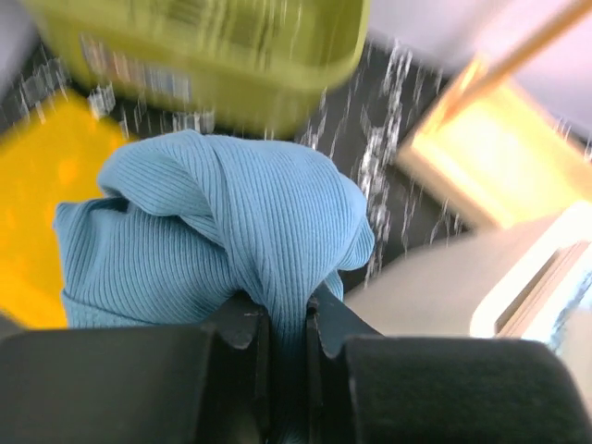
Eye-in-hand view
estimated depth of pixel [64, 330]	34 millimetres
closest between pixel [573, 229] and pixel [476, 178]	pixel [573, 229]
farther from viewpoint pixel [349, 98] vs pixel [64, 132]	pixel [349, 98]
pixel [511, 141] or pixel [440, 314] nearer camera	pixel [440, 314]
